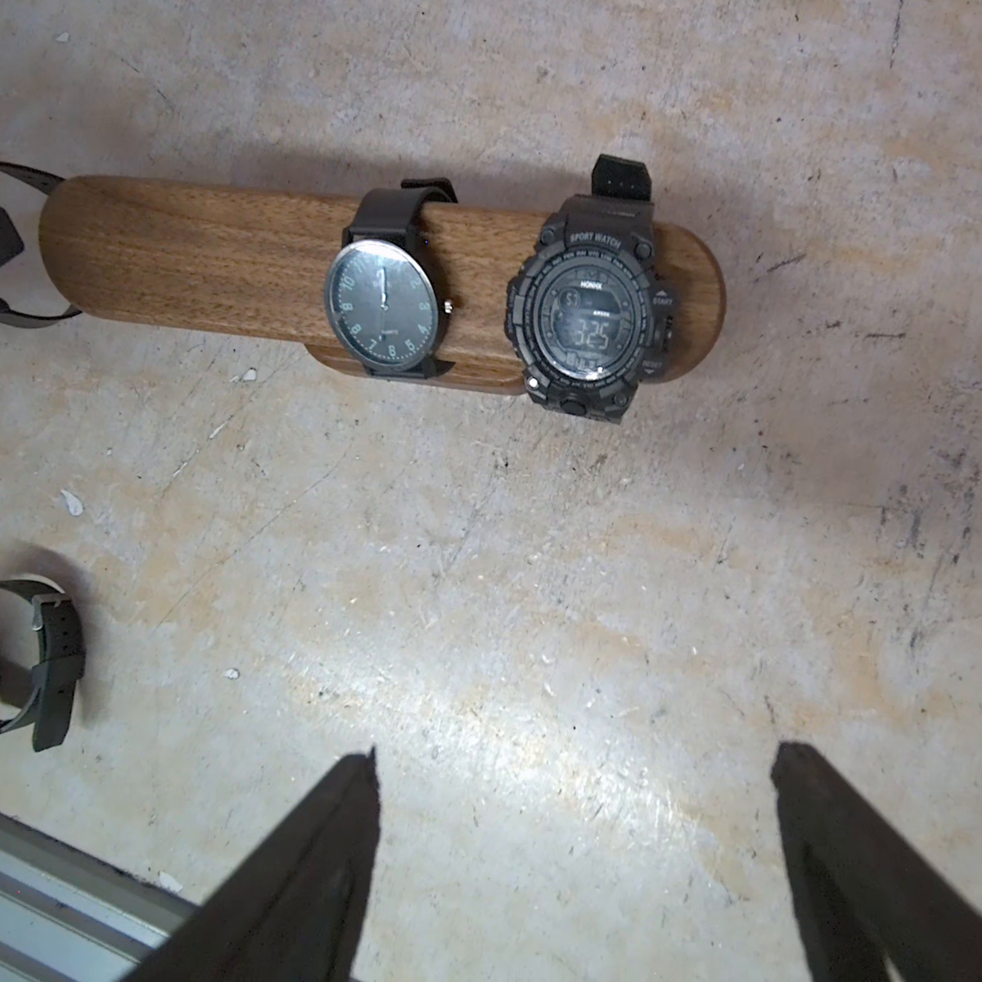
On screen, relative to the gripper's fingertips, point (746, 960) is lower.
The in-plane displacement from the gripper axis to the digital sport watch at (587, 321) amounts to 4mm right and 54mm up.
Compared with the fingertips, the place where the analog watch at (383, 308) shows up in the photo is higher.
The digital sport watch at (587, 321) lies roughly 122mm from the fingertips.
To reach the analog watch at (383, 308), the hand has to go left.
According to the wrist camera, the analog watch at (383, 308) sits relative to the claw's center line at 54mm up.
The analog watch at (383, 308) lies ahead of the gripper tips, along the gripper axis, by 127mm.
